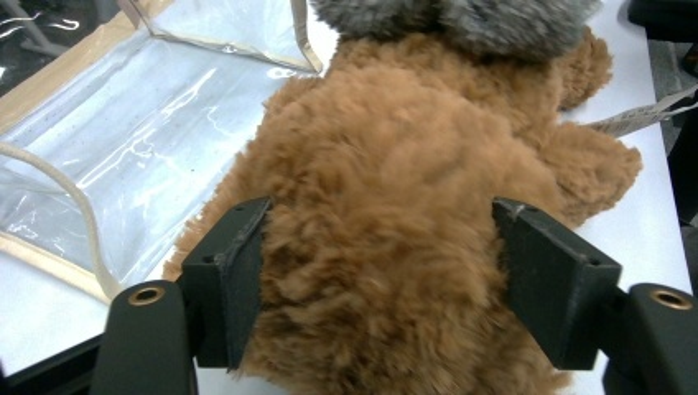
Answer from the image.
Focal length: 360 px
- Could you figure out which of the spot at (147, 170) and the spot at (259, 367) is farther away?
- The spot at (147, 170)
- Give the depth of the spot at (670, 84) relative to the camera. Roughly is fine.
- Approx. 119 cm
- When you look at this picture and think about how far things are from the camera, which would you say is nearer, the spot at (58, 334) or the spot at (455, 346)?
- The spot at (455, 346)
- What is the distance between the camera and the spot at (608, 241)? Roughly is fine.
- Approx. 22 cm
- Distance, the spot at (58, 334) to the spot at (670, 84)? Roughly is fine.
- Approx. 165 cm
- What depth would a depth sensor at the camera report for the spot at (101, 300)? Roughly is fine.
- Approx. 21 cm
